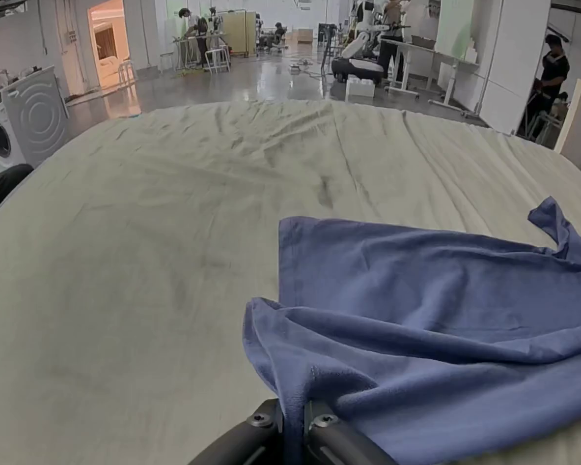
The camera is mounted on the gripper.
From the camera, how far is the spot at (235, 362)? A rough figure will do.
0.22 metres from the camera.
Of the two, the spot at (277, 283) and the spot at (345, 90), which one is farther back?
It's the spot at (345, 90).
For the spot at (160, 312) and the spot at (275, 96), whose distance to the camera is larger?
Farther: the spot at (275, 96)
Tell me the distance between the spot at (125, 290) and the spot at (345, 90). A rough figure will do.
Approximately 3.70 metres.
How far away does the spot at (125, 290) sit from the point where this was shot? A rough figure will do.
That's 0.27 metres.
how far between the spot at (277, 283) and the spot at (235, 362)
A rough figure will do.
About 0.09 metres.
camera to the spot at (428, 303) distance pls
A rough figure will do.
I'd estimate 0.25 metres.
